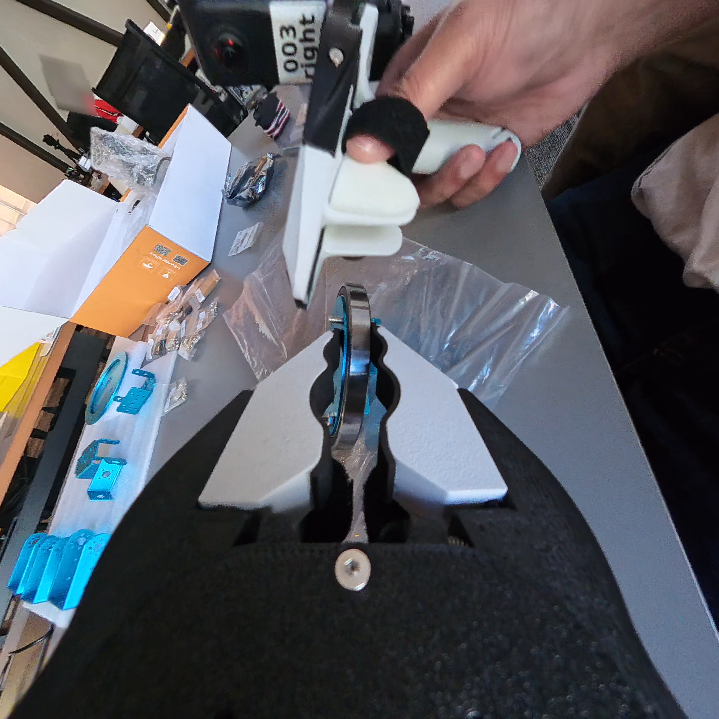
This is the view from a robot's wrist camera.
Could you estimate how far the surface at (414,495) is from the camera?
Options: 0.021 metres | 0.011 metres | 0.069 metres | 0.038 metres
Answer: 0.069 metres
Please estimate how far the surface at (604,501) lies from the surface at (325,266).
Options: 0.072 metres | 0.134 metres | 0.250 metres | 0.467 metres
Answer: 0.250 metres
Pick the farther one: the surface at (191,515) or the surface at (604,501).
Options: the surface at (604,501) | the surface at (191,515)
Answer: the surface at (604,501)
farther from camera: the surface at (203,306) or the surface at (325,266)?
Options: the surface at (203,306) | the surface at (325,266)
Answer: the surface at (203,306)
